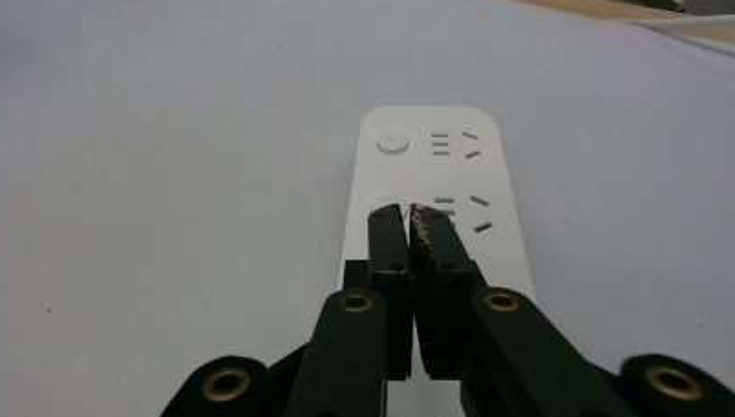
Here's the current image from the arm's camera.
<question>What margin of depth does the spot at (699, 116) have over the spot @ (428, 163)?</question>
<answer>Approximately 6.3 centimeters.</answer>
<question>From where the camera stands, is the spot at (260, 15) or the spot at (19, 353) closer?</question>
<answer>The spot at (19, 353).</answer>
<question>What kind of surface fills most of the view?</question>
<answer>A plain, pale grey-white surface</answer>
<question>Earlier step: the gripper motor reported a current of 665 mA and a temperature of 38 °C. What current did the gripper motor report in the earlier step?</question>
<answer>The gripper motor reported a current of 665 mA.</answer>
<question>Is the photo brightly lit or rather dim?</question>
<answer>The photo is rather dim, with soft, greyish light.</answer>
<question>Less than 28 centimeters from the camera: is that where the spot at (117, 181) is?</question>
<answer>Yes.</answer>
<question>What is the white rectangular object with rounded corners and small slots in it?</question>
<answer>A power strip</answer>
